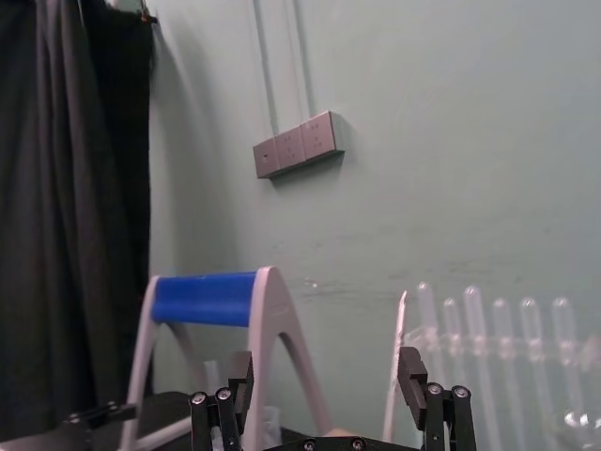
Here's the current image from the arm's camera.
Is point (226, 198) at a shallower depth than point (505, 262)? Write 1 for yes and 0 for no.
0
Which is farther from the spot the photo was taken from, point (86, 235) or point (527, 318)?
point (86, 235)
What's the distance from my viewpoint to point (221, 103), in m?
1.112
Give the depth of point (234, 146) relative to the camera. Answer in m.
1.081
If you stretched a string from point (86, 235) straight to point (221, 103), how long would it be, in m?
0.529
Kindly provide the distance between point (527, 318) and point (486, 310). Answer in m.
0.342
